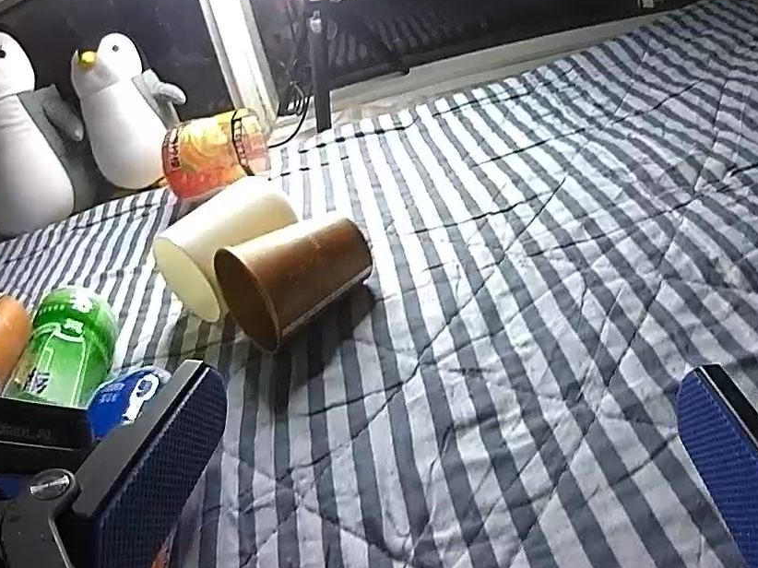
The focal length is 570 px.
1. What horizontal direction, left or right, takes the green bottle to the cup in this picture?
right
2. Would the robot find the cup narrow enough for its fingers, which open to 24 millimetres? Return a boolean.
false
